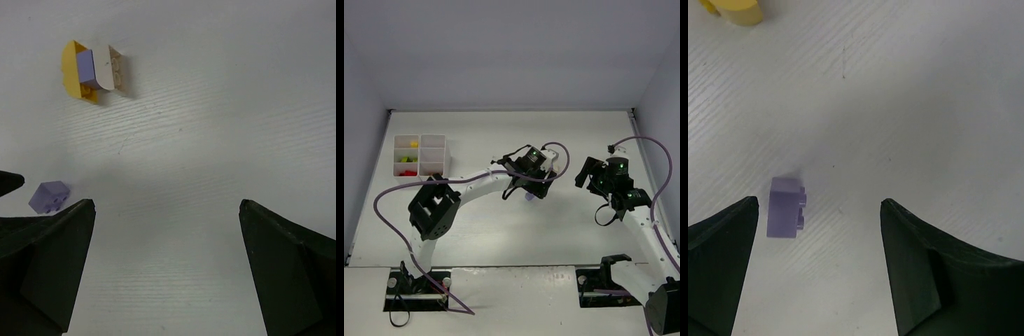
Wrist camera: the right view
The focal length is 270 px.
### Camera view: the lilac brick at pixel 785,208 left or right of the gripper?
left

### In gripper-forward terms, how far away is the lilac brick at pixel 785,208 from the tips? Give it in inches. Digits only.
0.3

